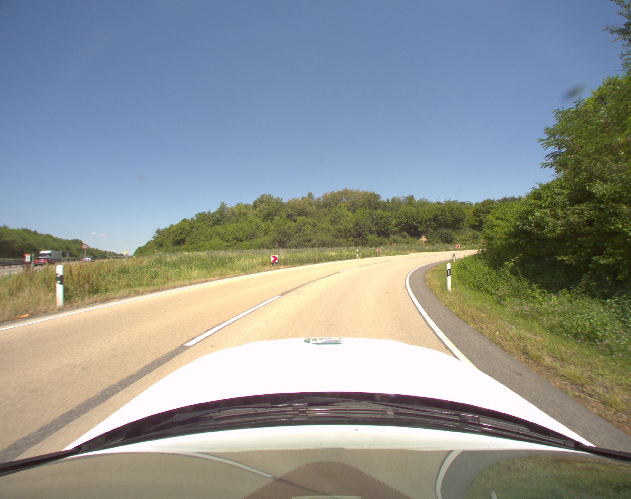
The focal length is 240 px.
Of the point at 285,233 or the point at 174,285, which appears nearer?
the point at 174,285

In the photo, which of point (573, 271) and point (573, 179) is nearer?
point (573, 179)

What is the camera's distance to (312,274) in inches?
516

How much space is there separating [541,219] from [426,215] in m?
65.3

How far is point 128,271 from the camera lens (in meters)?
11.5

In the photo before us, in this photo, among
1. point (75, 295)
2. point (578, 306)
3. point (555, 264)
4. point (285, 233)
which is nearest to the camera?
point (578, 306)

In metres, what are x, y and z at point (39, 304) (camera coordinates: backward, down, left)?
(-5.60, 1.32, 6.65)

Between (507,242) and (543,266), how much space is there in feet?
8.49

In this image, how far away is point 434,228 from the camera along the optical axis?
67.8 metres

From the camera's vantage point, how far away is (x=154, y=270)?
14.0 metres

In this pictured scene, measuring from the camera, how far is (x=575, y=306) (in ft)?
17.2

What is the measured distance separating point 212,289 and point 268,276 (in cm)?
382

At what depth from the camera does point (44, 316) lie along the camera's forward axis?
193 inches

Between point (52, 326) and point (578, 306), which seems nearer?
point (52, 326)

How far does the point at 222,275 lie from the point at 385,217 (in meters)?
62.3

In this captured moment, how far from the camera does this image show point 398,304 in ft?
21.3

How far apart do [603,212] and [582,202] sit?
1.00 m

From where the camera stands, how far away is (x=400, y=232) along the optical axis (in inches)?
2674

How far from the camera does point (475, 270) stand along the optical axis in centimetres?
1165

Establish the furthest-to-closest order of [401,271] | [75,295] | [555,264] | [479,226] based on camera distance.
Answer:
1. [479,226]
2. [401,271]
3. [555,264]
4. [75,295]

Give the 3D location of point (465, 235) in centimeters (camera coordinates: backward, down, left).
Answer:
(-6366, -344, -3925)

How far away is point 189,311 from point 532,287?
377 inches

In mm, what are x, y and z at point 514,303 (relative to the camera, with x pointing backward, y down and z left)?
(-6236, 1444, -5133)
